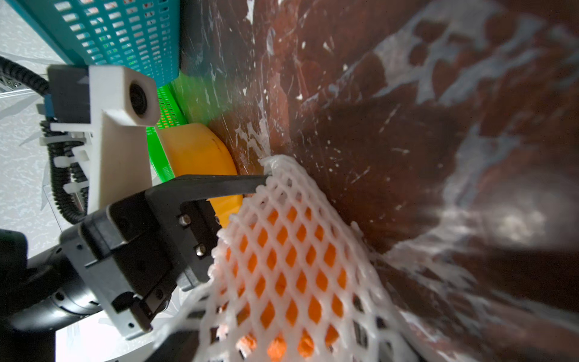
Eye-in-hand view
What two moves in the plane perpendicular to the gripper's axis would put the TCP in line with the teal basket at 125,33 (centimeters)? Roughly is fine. It's 15 centimeters left and 12 centimeters up.
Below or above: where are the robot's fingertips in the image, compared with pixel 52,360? The robot's fingertips appear above pixel 52,360 in the image.
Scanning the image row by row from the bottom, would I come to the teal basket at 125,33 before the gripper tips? No.
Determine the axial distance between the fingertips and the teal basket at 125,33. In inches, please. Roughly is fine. I'd say 6 inches.
